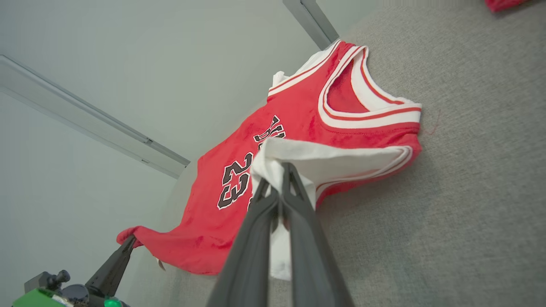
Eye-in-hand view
Give me the direct distance from the garment seen at (298, 128) to the spot at pixel (299, 27). (Unit: millimeters) Roughly is fine. Return JSON. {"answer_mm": 510}
Guess how far the garment seen at (298, 128) is from the lens. (Unit: millimeters) Roughly is fine. Return JSON. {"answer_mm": 265}
I'd like the distance from the camera to the spot at pixel (299, 27). (Unit: millimeters) Roughly is fine. Return JSON. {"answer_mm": 632}
Quick one: depth of the spot at pixel (372, 103) (millimeters)? Roughly is fine. Return JSON. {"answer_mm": 204}
The spot at pixel (148, 177) is how far from the camera (millimeters)? Roughly is fine. Return JSON. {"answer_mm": 1038}
